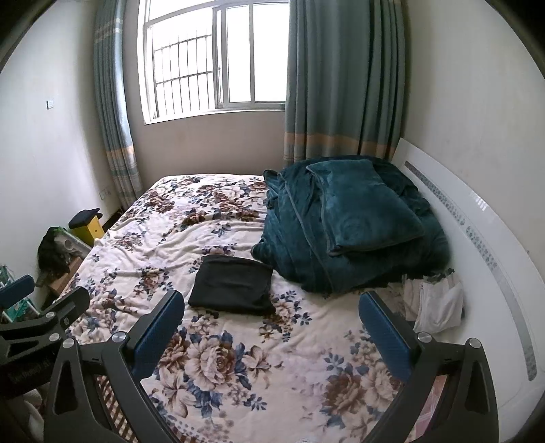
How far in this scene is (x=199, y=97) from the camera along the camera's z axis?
156.1cm

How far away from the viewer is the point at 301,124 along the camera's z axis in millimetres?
1365

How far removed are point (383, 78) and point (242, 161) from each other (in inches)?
53.57

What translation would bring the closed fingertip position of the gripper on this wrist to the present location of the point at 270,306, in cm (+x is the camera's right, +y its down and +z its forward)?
(-0.1, 23.0, 58.4)

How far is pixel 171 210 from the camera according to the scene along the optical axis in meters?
1.204

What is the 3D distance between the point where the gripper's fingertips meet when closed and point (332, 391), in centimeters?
59.5

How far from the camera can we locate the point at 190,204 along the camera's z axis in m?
1.242

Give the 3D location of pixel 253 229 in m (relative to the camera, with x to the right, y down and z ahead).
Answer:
(-0.084, -0.015, 1.059)

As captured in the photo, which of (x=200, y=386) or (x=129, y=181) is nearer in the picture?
(x=200, y=386)

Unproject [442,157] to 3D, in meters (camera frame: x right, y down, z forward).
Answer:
(0.936, -0.404, 0.793)

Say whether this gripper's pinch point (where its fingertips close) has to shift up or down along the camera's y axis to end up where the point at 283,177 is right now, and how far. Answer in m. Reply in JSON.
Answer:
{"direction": "up", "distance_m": 0.369}

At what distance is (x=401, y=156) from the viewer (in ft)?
3.961

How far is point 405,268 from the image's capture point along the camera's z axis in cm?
71.2

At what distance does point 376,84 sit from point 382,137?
1.359 ft

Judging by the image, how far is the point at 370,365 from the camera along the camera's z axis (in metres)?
0.523

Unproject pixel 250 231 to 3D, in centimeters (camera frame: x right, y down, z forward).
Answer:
(-10.2, -0.1, 104.5)

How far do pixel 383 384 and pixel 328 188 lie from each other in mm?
867

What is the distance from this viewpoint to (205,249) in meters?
0.946

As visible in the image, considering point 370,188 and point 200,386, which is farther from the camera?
point 370,188

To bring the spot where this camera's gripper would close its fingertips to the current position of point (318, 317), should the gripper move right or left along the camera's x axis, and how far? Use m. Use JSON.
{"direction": "right", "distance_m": 0.170}

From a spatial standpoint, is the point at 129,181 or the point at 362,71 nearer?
the point at 362,71

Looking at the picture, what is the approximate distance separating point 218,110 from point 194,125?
0.246 metres

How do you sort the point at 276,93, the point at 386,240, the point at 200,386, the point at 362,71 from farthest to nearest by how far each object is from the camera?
the point at 276,93, the point at 362,71, the point at 386,240, the point at 200,386

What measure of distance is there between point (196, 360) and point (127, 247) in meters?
0.736

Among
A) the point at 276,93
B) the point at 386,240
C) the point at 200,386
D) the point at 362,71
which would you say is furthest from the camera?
the point at 276,93

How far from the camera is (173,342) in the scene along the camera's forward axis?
590mm

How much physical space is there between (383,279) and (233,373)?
0.671m
